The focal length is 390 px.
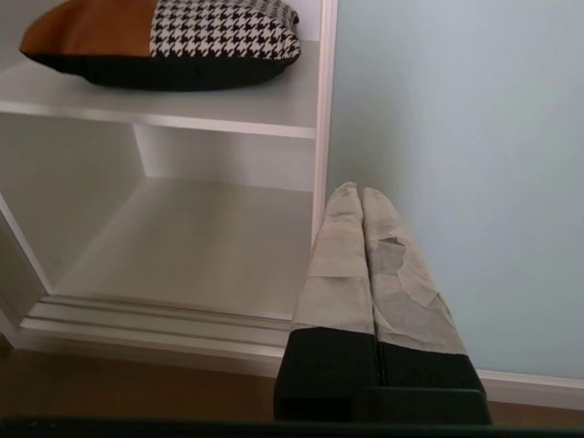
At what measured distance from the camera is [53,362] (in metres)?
0.86

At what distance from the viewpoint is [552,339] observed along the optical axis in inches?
26.94

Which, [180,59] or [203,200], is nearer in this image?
[180,59]

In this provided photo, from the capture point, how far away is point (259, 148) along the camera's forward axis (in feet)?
3.60

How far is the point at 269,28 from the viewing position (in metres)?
0.60

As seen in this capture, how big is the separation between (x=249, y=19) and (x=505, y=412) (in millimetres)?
911

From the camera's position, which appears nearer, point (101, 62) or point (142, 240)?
point (101, 62)

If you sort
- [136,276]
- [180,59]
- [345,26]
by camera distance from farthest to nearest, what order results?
[136,276], [180,59], [345,26]

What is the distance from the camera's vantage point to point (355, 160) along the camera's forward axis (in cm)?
50.5

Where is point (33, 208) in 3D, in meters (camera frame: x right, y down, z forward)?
(-0.519, -0.020, 0.823)

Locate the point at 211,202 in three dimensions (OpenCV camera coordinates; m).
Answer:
(-0.224, -0.046, 1.125)

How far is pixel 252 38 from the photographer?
0.60m

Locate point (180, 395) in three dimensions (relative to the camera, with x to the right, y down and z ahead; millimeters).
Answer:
(-219, 351, 790)

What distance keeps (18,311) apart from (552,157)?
996 mm

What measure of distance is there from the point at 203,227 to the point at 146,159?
0.31m

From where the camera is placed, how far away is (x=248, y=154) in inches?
44.03

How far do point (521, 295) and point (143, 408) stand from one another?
2.377ft

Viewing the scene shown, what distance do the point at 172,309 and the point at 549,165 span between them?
0.75m

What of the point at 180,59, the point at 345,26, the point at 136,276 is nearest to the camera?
the point at 345,26

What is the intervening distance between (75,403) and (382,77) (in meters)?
0.82

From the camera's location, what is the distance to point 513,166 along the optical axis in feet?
1.57

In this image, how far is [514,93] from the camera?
424 millimetres

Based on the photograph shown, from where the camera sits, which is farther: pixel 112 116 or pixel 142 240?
pixel 142 240
